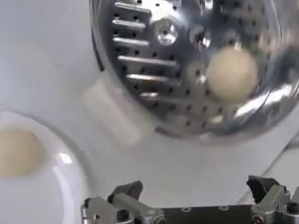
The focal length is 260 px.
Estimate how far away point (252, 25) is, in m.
0.394
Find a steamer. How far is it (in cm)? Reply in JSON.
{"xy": [188, 46], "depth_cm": 37.3}
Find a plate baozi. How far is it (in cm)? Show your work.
Position in the image: (12, 151)
Edge pixels: (15, 127), (15, 176)
Size in pixels = 176 − 127 = 49 px
Physical size ≈ 8.2 cm
Distance = focal length × physical size ÷ size in pixels = 260 × 8.2 ÷ 49 = 43.5 cm
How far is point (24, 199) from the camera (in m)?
0.439
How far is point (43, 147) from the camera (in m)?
0.439
